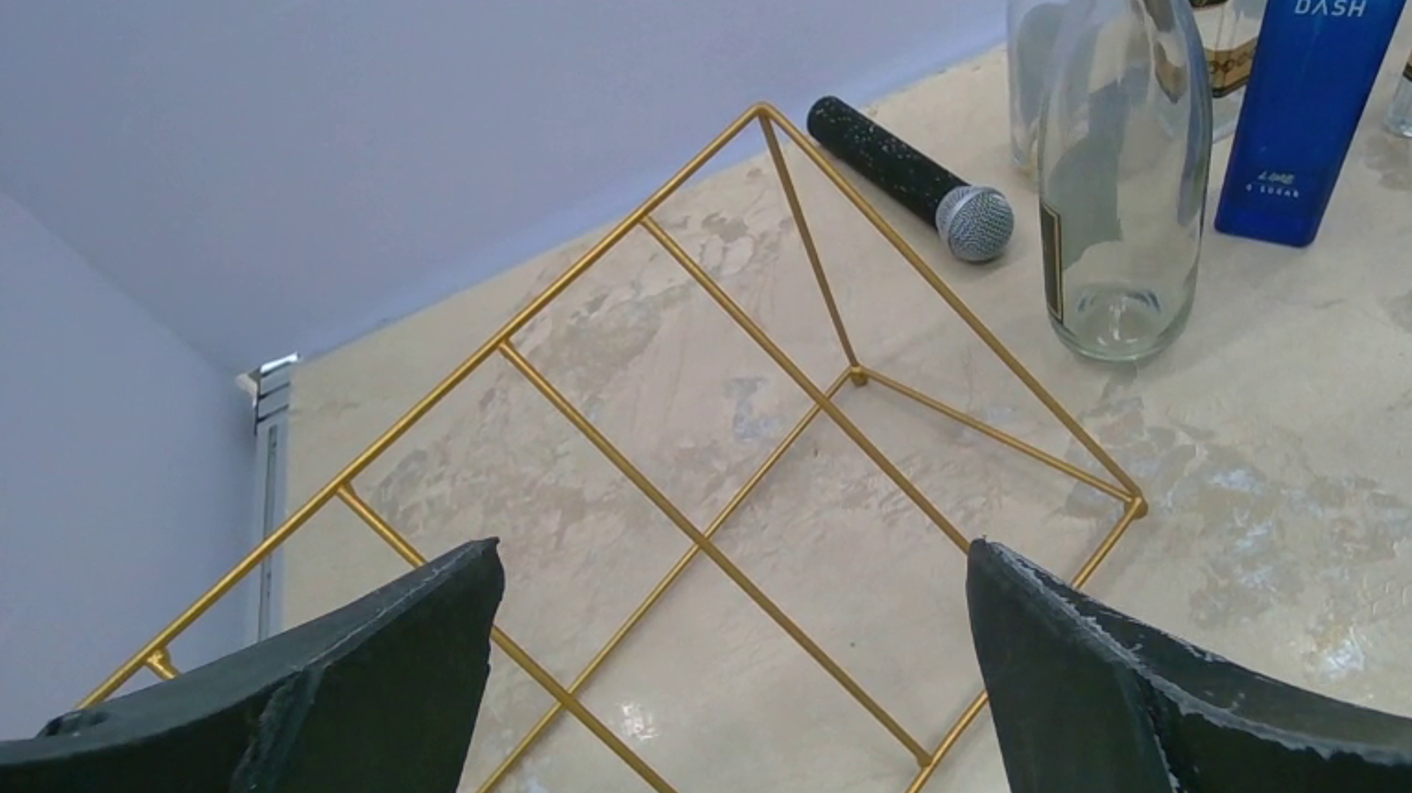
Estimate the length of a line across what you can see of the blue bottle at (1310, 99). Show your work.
Actual span: about 6.0 cm
Edge pixels: (1253, 77), (1359, 118)
Span in pixels = sqrt((1359 - 1253)^2 + (118 - 77)^2) = 114 px
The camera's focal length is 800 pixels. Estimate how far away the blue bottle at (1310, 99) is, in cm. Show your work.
Depth = focal length * actual span / span in pixels = 800 * 6.0 / 114 = 42.1 cm
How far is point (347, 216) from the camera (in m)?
0.657
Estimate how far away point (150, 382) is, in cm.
61.8
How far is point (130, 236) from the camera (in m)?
0.611
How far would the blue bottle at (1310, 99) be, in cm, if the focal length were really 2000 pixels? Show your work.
Depth = focal length * actual span / span in pixels = 2000 * 6.0 / 114 = 105.3 cm
